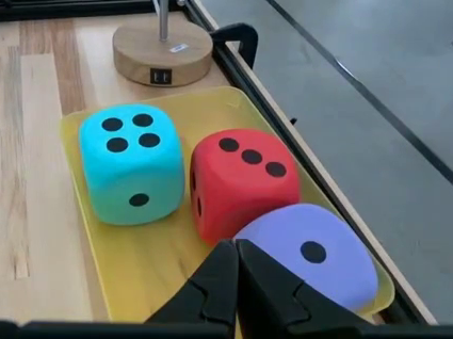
**What is the depth value of the cyan die located at [131, 150] (cm)? Reply in plain English.**
It's roughly 27.1 cm from the lens.

**how wide the cyan die located at [131, 150] is (cm)? Reply in plain English.**
Just about 7.7 cm.

**Work out how far the yellow tray located at [150, 255] is from the camera's viewpoint. (Unit: cm) Reply in plain English.**
30.7 cm from the camera.

